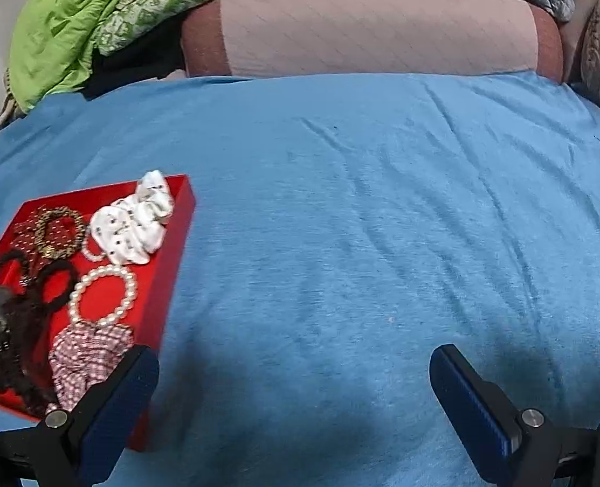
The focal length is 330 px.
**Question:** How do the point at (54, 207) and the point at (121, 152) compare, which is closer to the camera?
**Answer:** the point at (54, 207)

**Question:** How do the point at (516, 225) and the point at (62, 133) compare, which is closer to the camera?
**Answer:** the point at (516, 225)

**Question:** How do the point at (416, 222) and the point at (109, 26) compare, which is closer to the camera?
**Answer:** the point at (416, 222)

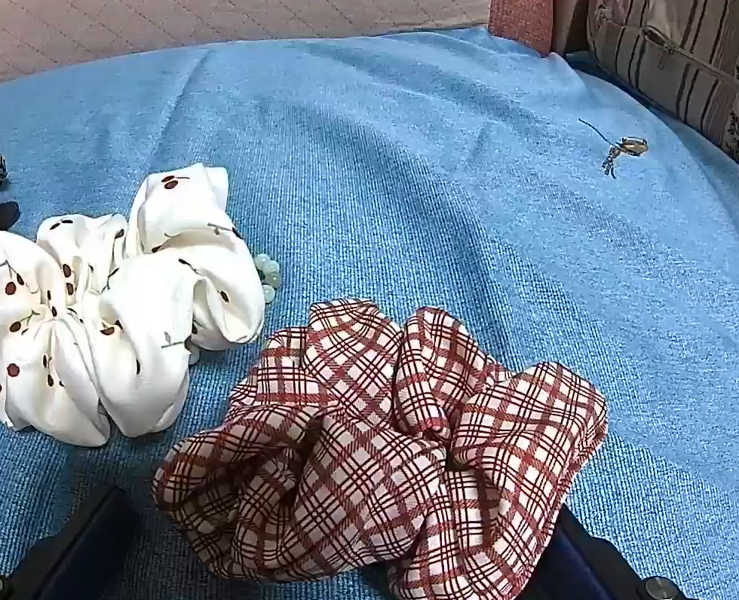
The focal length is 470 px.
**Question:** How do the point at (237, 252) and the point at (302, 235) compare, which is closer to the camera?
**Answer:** the point at (237, 252)

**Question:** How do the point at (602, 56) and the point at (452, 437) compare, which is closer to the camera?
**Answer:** the point at (452, 437)

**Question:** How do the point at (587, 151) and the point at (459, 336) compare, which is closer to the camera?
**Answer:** the point at (459, 336)

